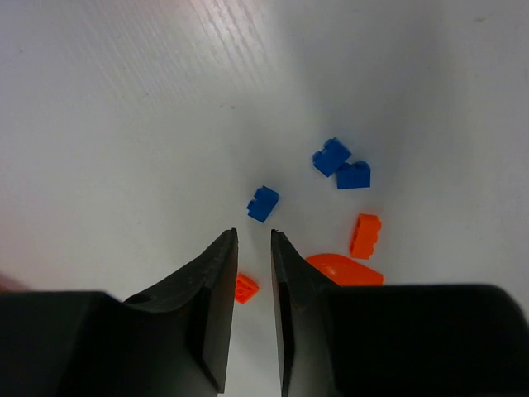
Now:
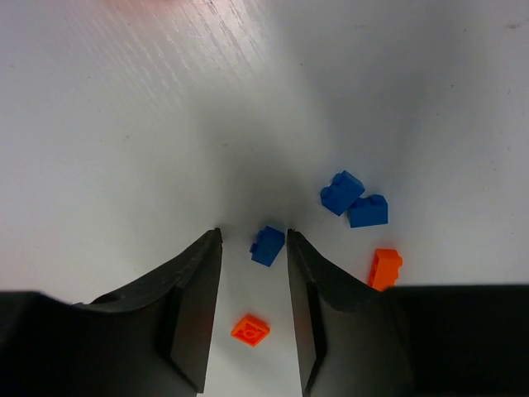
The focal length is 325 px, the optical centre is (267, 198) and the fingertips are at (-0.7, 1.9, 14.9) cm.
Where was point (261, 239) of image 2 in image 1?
[257, 197]
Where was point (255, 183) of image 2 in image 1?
[257, 143]
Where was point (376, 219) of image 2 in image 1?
[360, 182]
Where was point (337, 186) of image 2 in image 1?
[327, 150]
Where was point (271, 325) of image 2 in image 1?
[260, 284]
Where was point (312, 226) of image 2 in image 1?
[305, 185]
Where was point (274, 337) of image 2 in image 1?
[262, 298]
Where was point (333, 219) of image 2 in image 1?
[323, 180]
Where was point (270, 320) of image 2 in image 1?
[260, 279]
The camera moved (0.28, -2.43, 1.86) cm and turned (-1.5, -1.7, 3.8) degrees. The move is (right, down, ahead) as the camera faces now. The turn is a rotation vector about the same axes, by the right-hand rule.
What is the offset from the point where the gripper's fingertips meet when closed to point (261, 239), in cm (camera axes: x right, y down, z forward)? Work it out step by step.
Match in image 1: (257, 197)
Lens distortion: small
Corrected for the turn = (257, 197) rotated by (1.5, 1.7, -3.8) degrees = (266, 189)
Disparity in y = 189 − 239 = -50 px
Pixels from centre = 189 − 198 = -9 px
Depth = (focal length × move down − pixels from centre × move ahead) ÷ disparity = (325 × (-2.43) − (-9) × 1.86) ÷ (-50) = (-789.75 − (-16.74)) ÷ (-50) = -773.01 ÷ (-50) = 15.5 cm
Right of the camera = (x − centre x) × depth ÷ focal length = (261 − 267) × 15.5 ÷ 325 = -0.3 cm
Down from the camera = (y − centre y) × depth ÷ focal length = (239 − 198) × 15.5 ÷ 325 = 2.0 cm
Offset = (right, down, depth) − fingertips = (-0.3, 2.0, 15.5) − (-0.7, 1.9, 14.9) = (0.4, 0.1, 0.6) cm
Between the fingers? yes
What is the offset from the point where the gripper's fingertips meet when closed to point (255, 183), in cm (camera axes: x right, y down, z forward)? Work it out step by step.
Match in image 1: (257, 143)
Lens distortion: small
Corrected for the turn = (257, 143) rotated by (1.5, 1.7, -3.8) degrees = (263, 135)
Disparity in y = 135 − 183 = -48 px
Pixels from centre = 135 − 198 = -63 px
Depth = (focal length × move down − pixels from centre × move ahead) ÷ disparity = (325 × (-2.43) − (-63) × 1.86) ÷ (-48) = (-789.75 − (-117.18)) ÷ (-48) = -672.57 ÷ (-48) = 14.0 cm
Right of the camera = (x − centre x) × depth ÷ focal length = (255 − 267) × 14.0 ÷ 325 = -0.5 cm
Down from the camera = (y − centre y) × depth ÷ focal length = (183 − 198) × 14.0 ÷ 325 = -0.6 cm
Offset = (right, down, depth) − fingertips = (-0.5, -0.6, 14.0) − (-0.7, 1.9, 14.9) = (0.2, -2.5, -0.9) cm
Between the fingers? no
